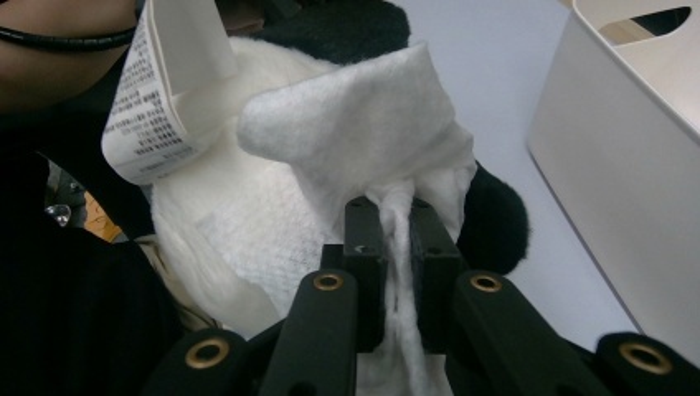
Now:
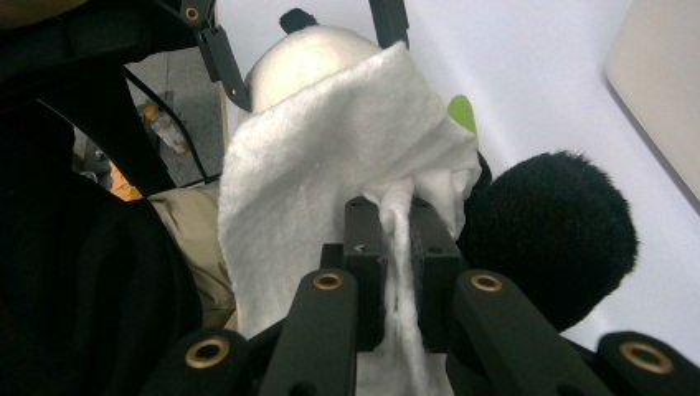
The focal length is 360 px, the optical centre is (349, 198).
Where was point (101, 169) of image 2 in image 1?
[75, 201]
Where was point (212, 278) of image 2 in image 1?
[195, 315]
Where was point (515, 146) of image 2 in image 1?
hidden
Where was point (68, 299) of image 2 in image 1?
[65, 341]
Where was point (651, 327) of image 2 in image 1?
hidden
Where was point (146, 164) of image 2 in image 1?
[131, 205]
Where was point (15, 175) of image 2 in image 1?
[20, 227]
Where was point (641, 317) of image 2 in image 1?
hidden
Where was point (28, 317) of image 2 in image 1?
[30, 359]
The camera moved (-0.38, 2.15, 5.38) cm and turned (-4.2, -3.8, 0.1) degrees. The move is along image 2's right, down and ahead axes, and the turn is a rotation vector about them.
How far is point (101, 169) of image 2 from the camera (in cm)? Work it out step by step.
In image 1: (75, 201)
Lens distortion: small
Without the rotation = (75, 201) rotated by (4.2, 3.8, -0.1) degrees = (110, 175)
Shift in x = 110 − 101 = 9 px, too small to triangulate
Estimated depth ≈ 127.1 cm
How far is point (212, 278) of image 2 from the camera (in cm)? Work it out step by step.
In image 1: (195, 315)
Lens distortion: small
Without the rotation = (195, 315) rotated by (4.2, 3.8, -0.1) degrees = (225, 284)
Shift in x = 225 − 212 = 13 px
Pixels from centre = 225 − 349 = -124 px
Depth = (focal length × move right − pixels from centre × move ahead) / shift = (360 × (-0.38) − (-124) × 5.38) / 13 = (-136.8 − (-667.12)) / 13 = 530.32 / 13 = 40.8 cm
